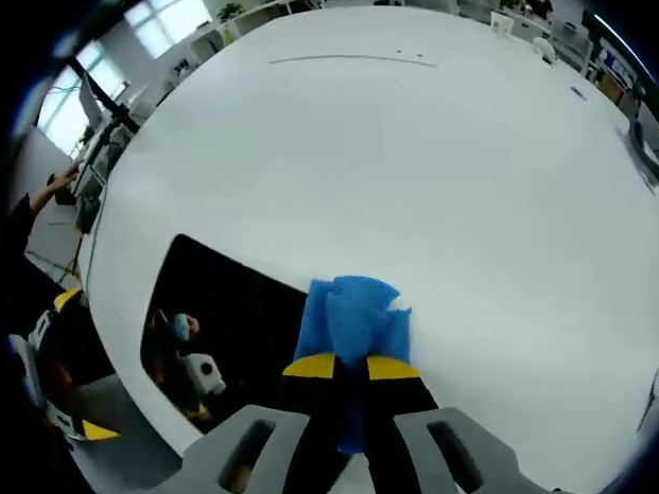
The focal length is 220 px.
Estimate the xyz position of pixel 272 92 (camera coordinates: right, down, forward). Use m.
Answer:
(-0.082, -0.215, 0.251)

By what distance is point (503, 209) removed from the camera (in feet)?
0.445

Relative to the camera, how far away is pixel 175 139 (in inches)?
11.09

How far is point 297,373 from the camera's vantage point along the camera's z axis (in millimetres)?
81

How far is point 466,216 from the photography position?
0.141 m

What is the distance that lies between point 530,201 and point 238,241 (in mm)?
253

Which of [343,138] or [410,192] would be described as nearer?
[410,192]

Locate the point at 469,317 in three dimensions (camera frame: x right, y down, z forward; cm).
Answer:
(9.0, 4.6, 11.9)

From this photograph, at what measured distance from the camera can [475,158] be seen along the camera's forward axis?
15.5cm

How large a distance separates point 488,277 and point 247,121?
298 millimetres

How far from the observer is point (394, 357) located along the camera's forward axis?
0.327 ft

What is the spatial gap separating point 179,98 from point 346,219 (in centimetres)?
59.1

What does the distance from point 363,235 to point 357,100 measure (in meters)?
0.163

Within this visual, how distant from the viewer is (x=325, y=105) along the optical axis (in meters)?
0.213

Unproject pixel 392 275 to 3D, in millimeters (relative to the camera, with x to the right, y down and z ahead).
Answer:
(41, 18, 140)

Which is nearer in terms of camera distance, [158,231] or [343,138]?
[343,138]

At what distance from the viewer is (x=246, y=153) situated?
0.693ft

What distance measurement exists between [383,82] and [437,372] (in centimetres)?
29.9

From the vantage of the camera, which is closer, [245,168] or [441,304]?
[441,304]

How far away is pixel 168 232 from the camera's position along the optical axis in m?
0.204

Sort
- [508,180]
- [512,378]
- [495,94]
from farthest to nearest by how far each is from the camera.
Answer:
1. [495,94]
2. [508,180]
3. [512,378]

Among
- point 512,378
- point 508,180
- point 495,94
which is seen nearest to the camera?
point 512,378

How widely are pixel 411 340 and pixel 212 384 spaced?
0.152 m
